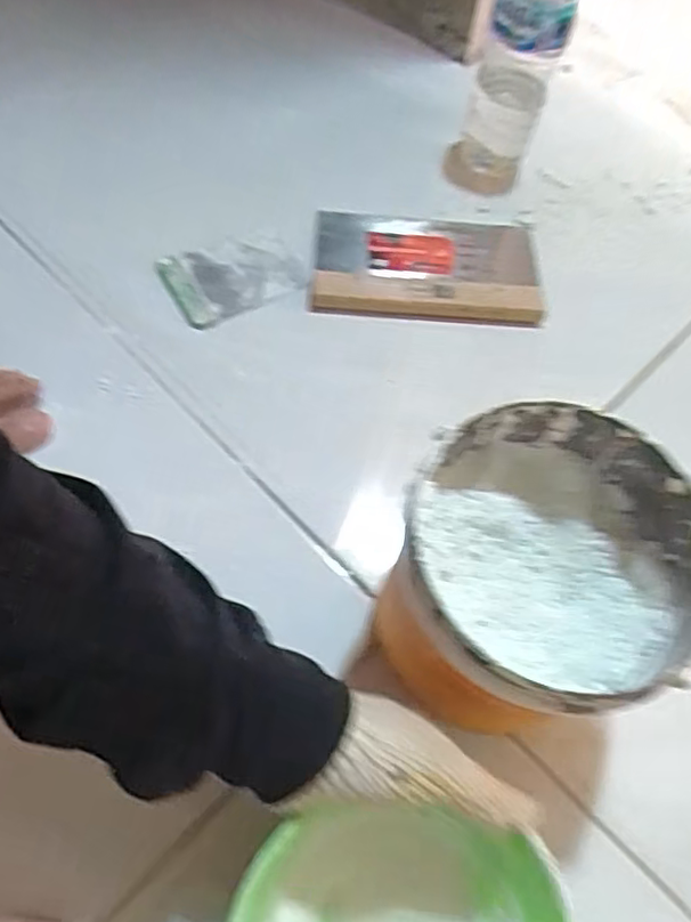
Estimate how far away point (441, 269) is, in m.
0.613
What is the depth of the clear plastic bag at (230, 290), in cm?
60.7
